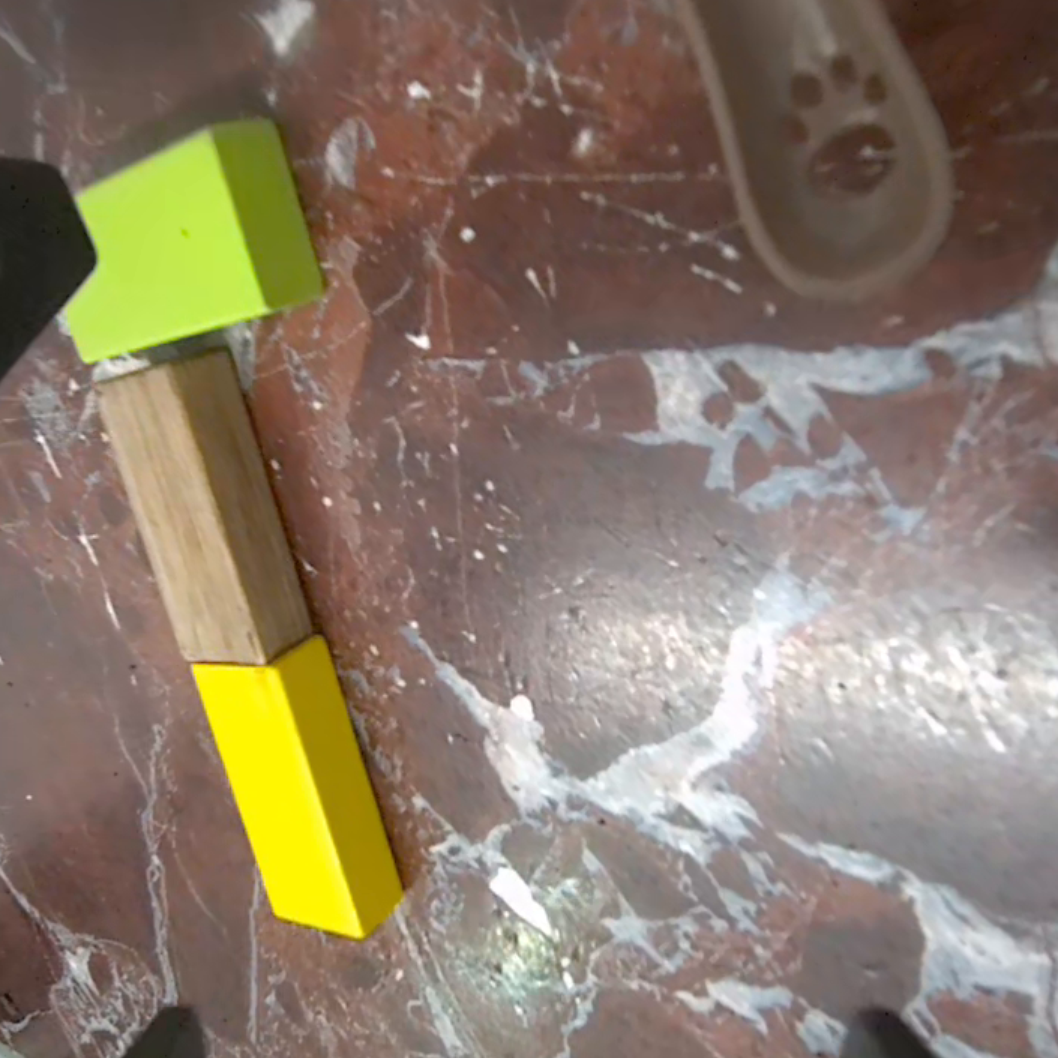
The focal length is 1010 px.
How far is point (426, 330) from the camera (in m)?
0.175
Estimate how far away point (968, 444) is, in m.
0.129
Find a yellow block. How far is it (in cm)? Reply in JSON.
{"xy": [275, 707], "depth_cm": 21.0}
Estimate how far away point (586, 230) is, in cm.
15.1
